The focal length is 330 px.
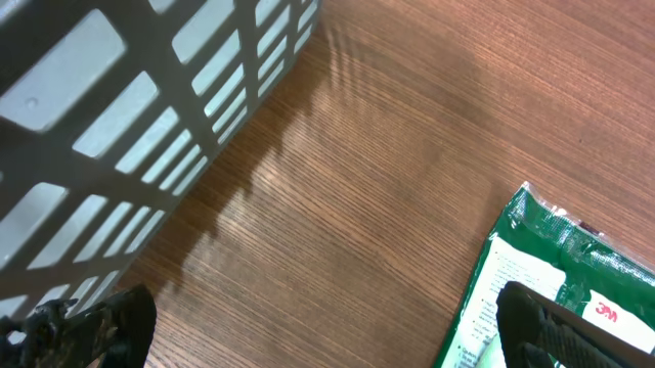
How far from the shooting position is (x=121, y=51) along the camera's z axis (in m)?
0.079

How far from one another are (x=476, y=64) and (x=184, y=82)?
23.9 cm

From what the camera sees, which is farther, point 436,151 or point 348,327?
point 436,151

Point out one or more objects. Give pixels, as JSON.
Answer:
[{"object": "grey plastic mesh basket", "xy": [102, 102]}]

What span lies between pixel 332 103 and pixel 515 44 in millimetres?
168

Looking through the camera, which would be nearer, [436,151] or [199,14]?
[199,14]

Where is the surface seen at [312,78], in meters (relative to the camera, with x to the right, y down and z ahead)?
(-0.013, -0.081, 0.253)

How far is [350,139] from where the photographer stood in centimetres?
24.5

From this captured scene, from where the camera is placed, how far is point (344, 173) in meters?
0.239

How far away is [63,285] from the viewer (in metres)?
0.129

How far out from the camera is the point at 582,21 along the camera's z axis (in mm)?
290

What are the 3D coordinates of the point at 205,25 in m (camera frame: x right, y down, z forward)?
(-0.038, -0.049, 0.101)

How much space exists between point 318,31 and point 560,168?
21.8 centimetres

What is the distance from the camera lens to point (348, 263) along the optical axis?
0.740ft

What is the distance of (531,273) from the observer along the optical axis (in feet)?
0.737

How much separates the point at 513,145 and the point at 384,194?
4.40 inches

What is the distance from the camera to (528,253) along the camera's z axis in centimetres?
23.0

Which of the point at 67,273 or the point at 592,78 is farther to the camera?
the point at 592,78
